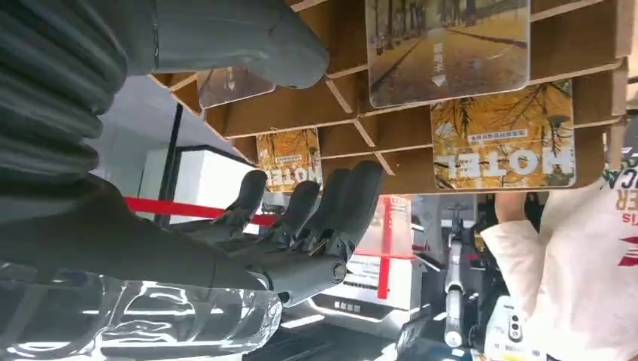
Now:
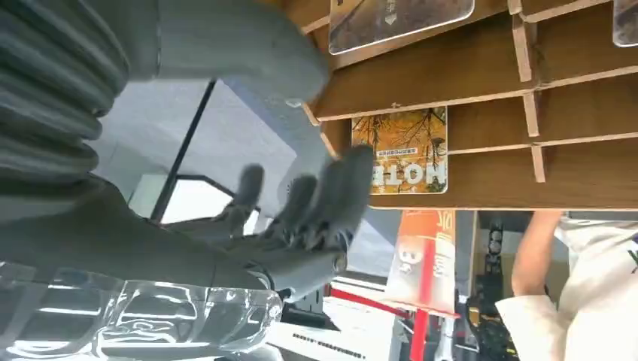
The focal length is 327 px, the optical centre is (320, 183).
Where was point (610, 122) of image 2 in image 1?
[417, 134]
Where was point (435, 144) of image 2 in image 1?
[311, 152]
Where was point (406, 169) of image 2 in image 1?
[296, 172]
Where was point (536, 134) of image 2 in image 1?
[373, 145]
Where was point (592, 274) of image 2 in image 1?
[566, 195]
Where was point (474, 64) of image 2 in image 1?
[321, 94]
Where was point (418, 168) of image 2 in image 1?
[303, 170]
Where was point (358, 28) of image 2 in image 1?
[216, 91]
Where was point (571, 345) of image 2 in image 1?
[547, 260]
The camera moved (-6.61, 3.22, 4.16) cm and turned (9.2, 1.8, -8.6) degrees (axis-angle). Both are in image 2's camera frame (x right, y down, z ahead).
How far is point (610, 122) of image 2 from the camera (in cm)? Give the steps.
In image 1: (417, 134)
Lens distortion: small
Corrected for the turn = (417, 134) rotated by (-9.2, -1.8, 8.6) degrees = (407, 201)
Disparity in x = 407 - 610 = -203 px
Pixels from centre = 407 - 320 = 87 px
Depth = (focal length × move right - pixels from centre × move ahead) / disparity = (327 × (-6.61) - 87 × 4.16) / (-203) = (-2161.47 - 361.92) / (-203) = -2523.39 / (-203) = 12.4 cm
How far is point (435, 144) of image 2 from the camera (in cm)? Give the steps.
In image 1: (311, 152)
Lens distortion: small
Corrected for the turn = (311, 152) rotated by (-9.2, -1.8, 8.6) degrees = (302, 203)
Disparity in x = 302 - 435 = -133 px
Pixels from centre = 302 - 320 = -18 px
Depth = (focal length × move right - pixels from centre × move ahead) / disparity = (327 × (-6.61) - (-18) × 4.16) / (-133) = (-2161.47 - (-74.88)) / (-133) = -2086.59 / (-133) = 15.7 cm
